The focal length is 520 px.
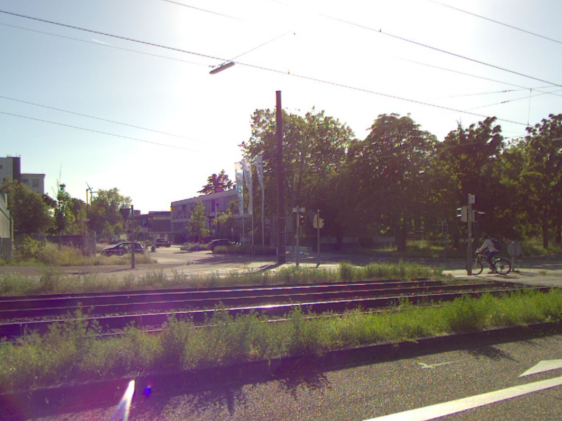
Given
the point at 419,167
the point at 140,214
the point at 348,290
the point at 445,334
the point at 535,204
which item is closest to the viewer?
the point at 445,334

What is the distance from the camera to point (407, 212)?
2062 inches

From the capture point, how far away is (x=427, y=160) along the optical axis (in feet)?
166

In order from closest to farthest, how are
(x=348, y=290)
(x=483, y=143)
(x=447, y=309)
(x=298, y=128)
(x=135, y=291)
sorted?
(x=447, y=309)
(x=135, y=291)
(x=348, y=290)
(x=483, y=143)
(x=298, y=128)

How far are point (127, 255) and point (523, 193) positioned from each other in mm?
43811

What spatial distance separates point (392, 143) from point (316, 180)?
19962 millimetres

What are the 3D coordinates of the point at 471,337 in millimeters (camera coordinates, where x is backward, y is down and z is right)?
(-7881, 1762, 2672)

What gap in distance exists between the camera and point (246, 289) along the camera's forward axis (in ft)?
45.4

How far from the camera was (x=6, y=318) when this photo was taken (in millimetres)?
7978

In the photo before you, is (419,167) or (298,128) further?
(298,128)

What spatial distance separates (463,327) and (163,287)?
7.77 metres

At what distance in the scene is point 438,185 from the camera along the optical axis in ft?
175

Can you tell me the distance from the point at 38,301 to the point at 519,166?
5937 centimetres

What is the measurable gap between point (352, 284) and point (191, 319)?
815 centimetres

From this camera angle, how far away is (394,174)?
47.6 m

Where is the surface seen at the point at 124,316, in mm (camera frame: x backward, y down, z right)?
(-8504, 1723, -2656)

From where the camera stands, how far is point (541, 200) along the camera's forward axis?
58663 mm

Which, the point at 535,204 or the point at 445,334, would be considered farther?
the point at 535,204

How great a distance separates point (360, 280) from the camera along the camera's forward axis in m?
16.8

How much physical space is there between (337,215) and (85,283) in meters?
40.3

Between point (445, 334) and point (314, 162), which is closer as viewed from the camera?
point (445, 334)

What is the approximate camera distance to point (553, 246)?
189ft

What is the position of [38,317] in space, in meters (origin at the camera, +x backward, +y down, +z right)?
(-8.26, 1.74, -4.09)
